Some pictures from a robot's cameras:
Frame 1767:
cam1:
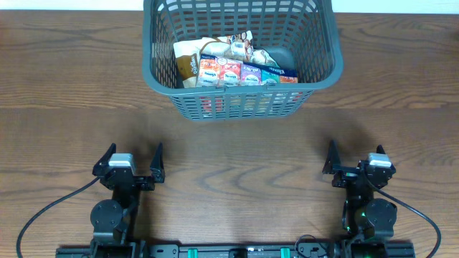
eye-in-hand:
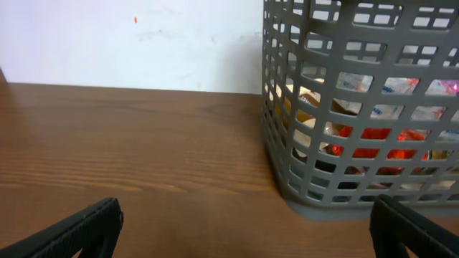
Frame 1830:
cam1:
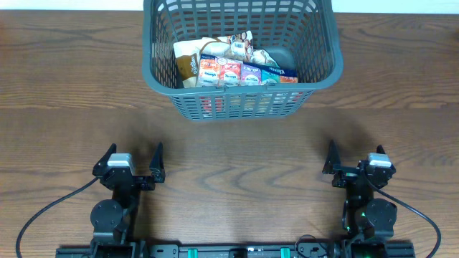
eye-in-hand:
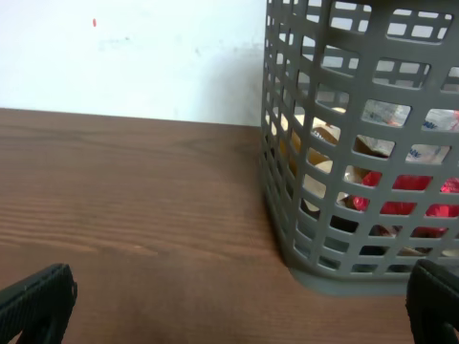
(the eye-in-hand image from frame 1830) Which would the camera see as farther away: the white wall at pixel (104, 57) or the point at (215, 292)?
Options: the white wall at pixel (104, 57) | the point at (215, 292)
the white wall at pixel (104, 57)
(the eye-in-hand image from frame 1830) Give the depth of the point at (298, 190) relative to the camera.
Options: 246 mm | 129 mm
246 mm
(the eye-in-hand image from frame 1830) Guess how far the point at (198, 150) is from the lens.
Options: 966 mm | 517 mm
517 mm
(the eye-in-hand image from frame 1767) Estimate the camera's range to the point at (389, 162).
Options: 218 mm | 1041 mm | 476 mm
218 mm
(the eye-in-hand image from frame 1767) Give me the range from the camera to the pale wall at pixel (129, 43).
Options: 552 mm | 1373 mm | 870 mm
552 mm
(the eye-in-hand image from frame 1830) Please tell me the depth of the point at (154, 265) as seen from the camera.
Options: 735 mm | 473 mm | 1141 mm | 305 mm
305 mm
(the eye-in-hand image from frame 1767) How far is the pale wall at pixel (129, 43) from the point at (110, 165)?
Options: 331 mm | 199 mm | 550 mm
331 mm
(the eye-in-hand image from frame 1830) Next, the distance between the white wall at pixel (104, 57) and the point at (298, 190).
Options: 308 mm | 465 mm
465 mm
